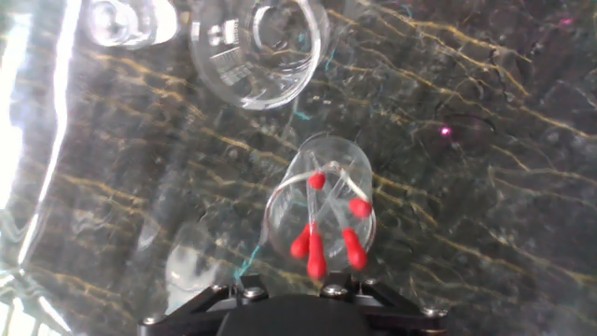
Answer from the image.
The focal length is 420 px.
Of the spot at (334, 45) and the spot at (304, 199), the spot at (304, 199) is higher.
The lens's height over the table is 14.9 in.
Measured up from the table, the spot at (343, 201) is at 3.4 in.
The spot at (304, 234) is 3.6 in above the table.
